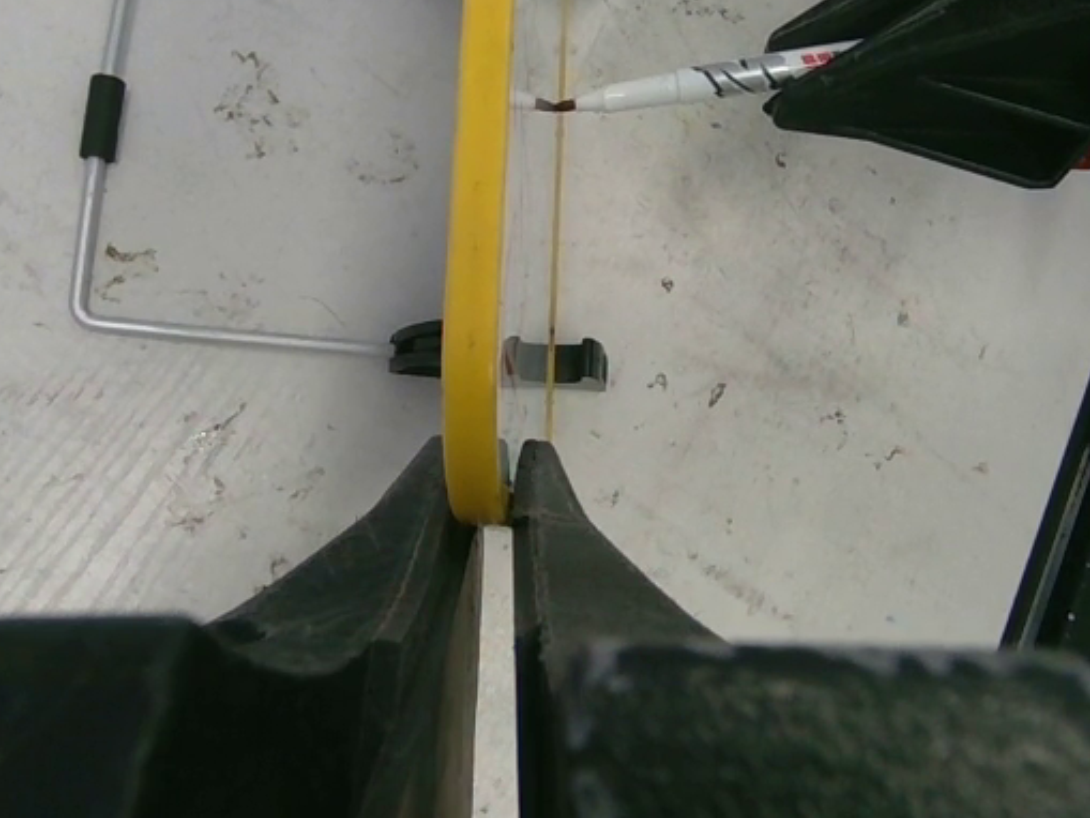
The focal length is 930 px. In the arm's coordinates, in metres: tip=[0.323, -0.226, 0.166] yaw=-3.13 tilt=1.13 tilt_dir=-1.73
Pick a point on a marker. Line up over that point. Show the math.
Marker: at (748, 76)
Where the gripper would land: (348, 505)
Error right in the picture ≈ 0.088 m
Error up in the picture ≈ 0.115 m
Picture right, in the arm's axes = (cos(yaw), sin(yaw)) = (cos(-3.13), sin(-3.13)) = (-1.000, -0.012)
Picture up, in the arm's axes = (-sin(yaw), cos(yaw)) = (0.012, -1.000)
Move = error right · picture right + error up · picture up = 0.088 · (-1.000, -0.012) + 0.115 · (0.012, -1.000) = (-0.087, -0.116) m
New position = tip + move = (0.323, -0.226) + (-0.087, -0.116) = (0.236, -0.342) m
Distance to move = √((-0.087)² + (-0.116)²) = 0.145 m
Lined up already (within 0.02 m)? 0.145 ≥ 0.02, so no
